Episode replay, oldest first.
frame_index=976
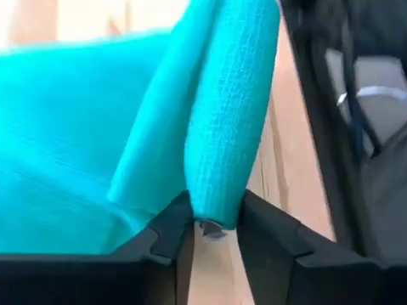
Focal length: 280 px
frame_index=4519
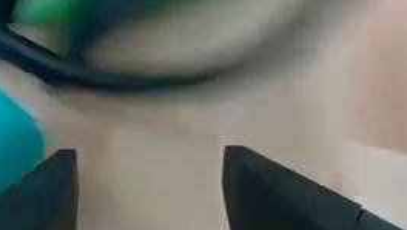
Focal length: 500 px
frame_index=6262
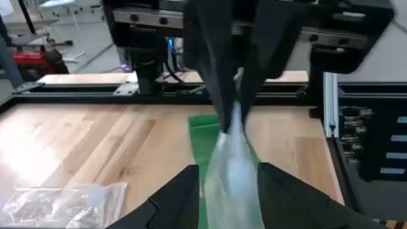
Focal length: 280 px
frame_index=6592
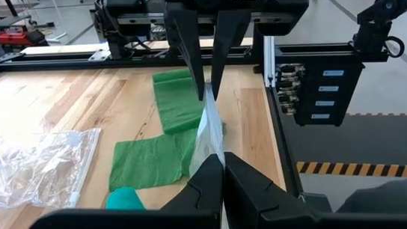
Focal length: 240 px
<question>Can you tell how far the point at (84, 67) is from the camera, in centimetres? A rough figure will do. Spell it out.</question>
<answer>Sixty-five centimetres</answer>
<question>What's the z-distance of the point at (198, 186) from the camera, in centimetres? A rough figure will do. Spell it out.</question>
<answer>Seven centimetres</answer>
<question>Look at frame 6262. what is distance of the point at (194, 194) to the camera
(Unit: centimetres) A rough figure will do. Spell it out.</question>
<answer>Eight centimetres</answer>
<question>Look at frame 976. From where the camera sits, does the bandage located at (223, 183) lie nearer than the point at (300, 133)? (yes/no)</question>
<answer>Yes</answer>
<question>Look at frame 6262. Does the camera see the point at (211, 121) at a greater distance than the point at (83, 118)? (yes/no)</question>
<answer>No</answer>
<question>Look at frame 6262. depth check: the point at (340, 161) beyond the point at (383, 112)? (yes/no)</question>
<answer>No</answer>
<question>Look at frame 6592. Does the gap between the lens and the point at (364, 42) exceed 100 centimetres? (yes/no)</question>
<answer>No</answer>
